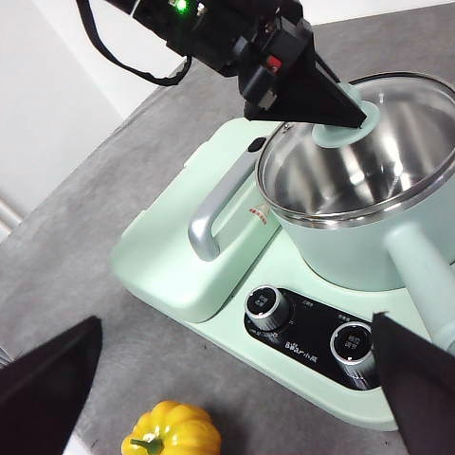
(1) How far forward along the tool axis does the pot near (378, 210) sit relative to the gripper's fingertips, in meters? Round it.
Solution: 0.15
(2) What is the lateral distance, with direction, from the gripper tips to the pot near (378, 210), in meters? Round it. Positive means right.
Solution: +0.09
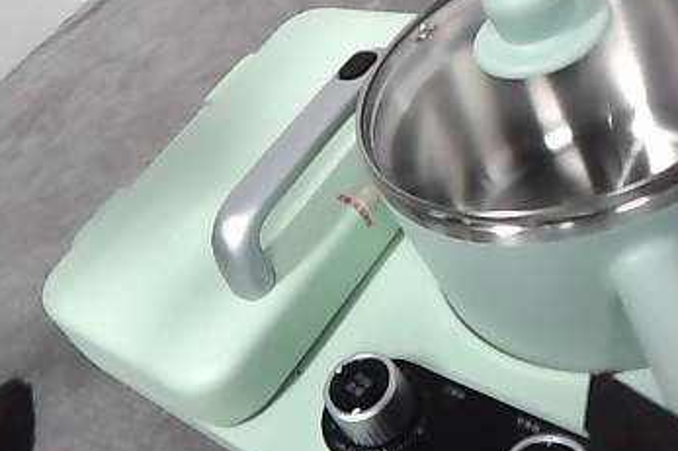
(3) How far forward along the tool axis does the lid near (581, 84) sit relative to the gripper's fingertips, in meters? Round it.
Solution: 0.20
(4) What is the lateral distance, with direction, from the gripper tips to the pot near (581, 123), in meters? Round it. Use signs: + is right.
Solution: +0.10
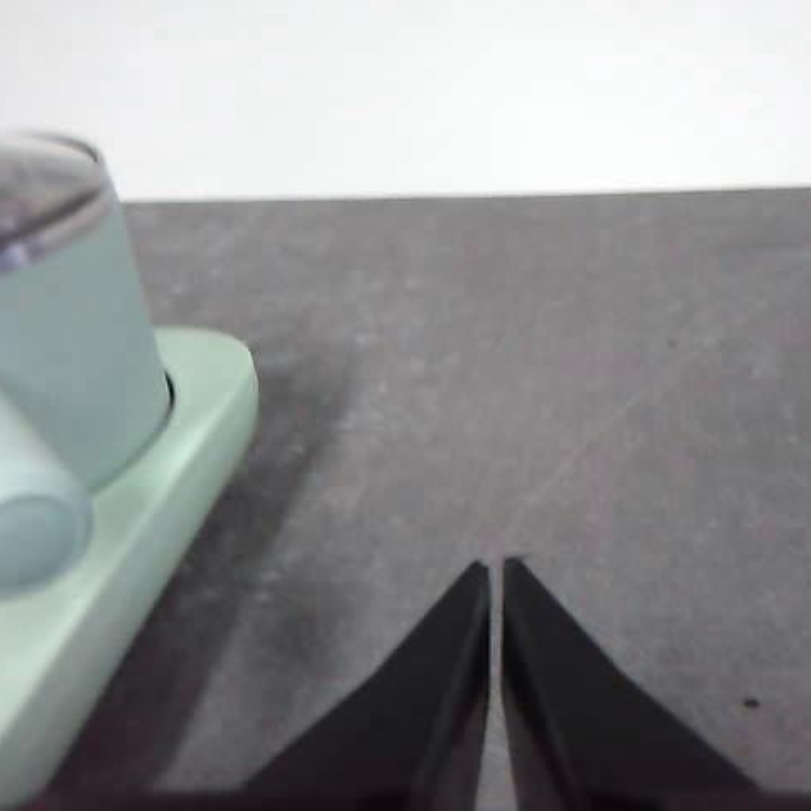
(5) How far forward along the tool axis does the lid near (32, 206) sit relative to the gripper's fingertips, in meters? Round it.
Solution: 0.14
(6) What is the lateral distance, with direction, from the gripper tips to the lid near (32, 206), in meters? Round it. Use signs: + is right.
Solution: -0.14
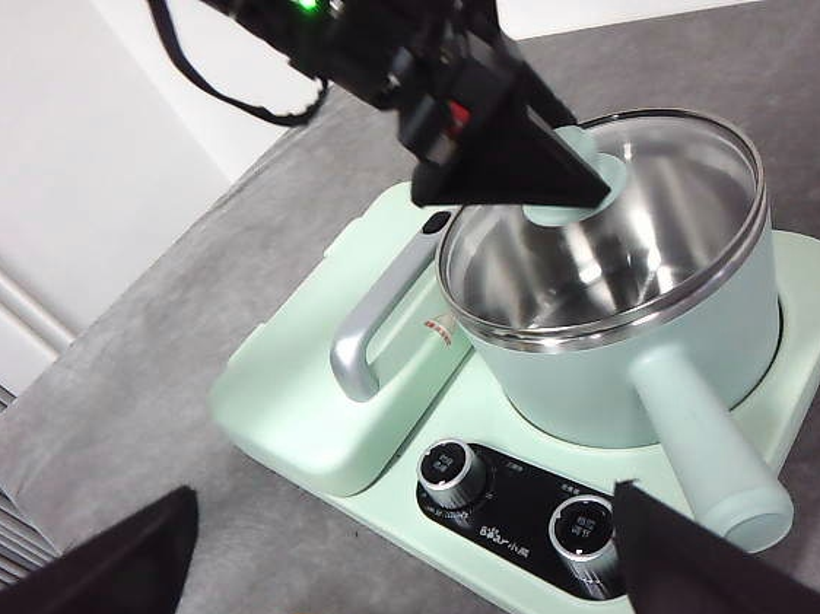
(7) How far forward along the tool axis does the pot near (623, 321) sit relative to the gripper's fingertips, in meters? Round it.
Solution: 0.15
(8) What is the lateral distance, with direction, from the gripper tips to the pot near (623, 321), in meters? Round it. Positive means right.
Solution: +0.09
